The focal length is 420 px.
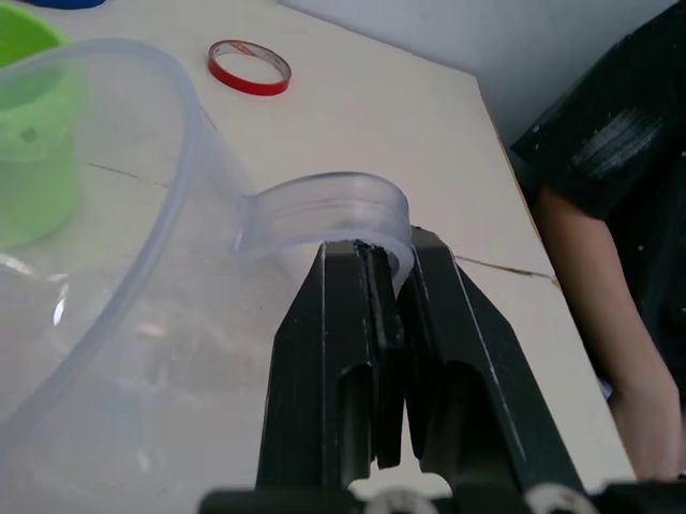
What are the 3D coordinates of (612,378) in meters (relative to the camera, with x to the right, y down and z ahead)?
(0.318, 0.146, 0.487)

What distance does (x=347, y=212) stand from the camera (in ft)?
0.246

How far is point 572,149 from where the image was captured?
530 millimetres

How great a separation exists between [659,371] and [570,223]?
202 mm

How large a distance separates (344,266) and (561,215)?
0.564m

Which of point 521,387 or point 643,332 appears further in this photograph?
point 643,332

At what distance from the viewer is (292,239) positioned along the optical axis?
7.5cm

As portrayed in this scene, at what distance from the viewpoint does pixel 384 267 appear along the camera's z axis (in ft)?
0.239

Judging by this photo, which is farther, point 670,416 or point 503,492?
point 670,416

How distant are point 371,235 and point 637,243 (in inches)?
23.29

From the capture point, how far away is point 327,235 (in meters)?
0.075

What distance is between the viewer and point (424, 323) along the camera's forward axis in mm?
63

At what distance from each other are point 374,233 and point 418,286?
0.040 feet

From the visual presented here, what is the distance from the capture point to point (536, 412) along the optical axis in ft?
0.193

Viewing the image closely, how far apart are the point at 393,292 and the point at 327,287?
0.011m

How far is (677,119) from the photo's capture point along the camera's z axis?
48.5 cm

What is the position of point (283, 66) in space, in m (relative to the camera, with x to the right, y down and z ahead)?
(-0.059, -0.190, 0.423)

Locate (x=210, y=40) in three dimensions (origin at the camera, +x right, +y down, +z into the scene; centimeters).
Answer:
(-13.1, -21.4, 41.6)

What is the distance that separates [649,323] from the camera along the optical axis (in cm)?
51.7

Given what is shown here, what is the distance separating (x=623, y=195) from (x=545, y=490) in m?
0.588
